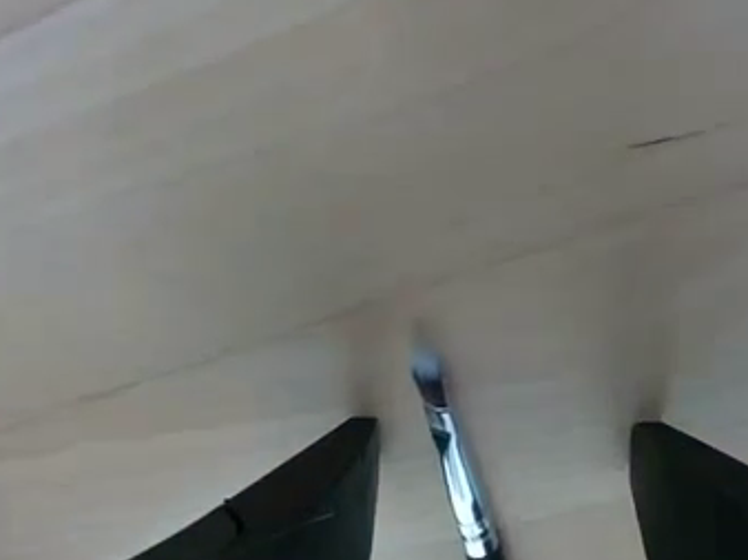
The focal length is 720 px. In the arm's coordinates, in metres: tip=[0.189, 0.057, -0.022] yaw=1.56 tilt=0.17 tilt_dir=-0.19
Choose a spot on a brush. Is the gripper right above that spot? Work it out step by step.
Brush: pixel (465, 516)
Spot straight below the gripper: (504, 448)
Gap right in the picture ~ -0.006 m
Gap up in the picture ~ -0.004 m
Picture right, in the arm's axes = (cos(yaw), sin(yaw)) = (cos(1.56), sin(1.56)) = (0.011, 1.000)
Picture up, in the arm's axes = (-sin(yaw), cos(yaw)) = (-1.000, 0.011)
Move = gap right * picture right + gap up * picture up = -0.006 * (0.011, 1.000) + (-0.004) * (-1.000, 0.011) = (0.004, -0.006) m
Goal = tip + move = (0.189, 0.057) + (0.004, -0.006) = (0.193, 0.051) m
Distance to move = sqrt(0.004**2 + (-0.006)**2) = 0.007 m
Lined up (within 0.02 m)? 0.007 < 0.02, so yes
